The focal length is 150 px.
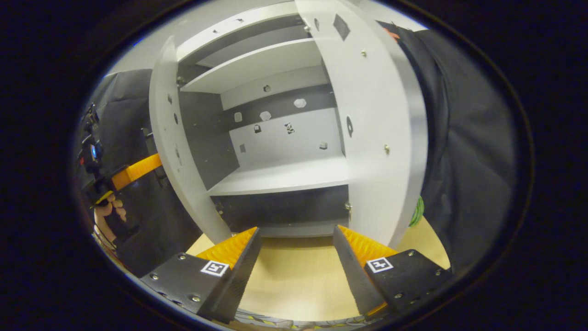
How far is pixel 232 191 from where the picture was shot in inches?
18.27

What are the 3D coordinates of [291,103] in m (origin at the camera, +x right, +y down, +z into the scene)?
(-0.011, -0.306, 0.545)

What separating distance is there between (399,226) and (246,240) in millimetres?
159

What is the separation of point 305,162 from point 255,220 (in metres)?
0.366

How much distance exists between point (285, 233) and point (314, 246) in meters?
0.150

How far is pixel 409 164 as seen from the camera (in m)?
0.091

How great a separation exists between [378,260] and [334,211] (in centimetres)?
52.6

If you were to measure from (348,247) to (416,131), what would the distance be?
11.6 centimetres

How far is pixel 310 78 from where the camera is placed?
489 millimetres

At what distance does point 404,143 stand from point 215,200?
1.959 ft

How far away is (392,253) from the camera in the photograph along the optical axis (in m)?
0.075

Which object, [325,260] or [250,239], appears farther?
[325,260]

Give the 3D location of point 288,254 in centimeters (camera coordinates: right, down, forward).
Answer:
(-2.4, 40.5, 51.6)

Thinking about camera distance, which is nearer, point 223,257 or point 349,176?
point 223,257

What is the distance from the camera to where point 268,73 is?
19.06 inches

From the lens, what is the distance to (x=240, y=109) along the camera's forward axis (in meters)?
0.583

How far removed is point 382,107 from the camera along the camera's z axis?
0.362ft

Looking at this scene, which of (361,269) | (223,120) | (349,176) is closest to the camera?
(361,269)

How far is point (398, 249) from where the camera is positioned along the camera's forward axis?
1.349 ft

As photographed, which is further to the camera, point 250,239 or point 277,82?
point 277,82

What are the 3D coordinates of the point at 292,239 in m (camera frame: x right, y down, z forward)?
(-0.010, 0.360, 0.597)

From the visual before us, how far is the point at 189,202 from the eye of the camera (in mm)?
381

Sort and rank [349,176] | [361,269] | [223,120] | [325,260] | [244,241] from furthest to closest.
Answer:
[223,120] > [325,260] > [349,176] > [244,241] > [361,269]
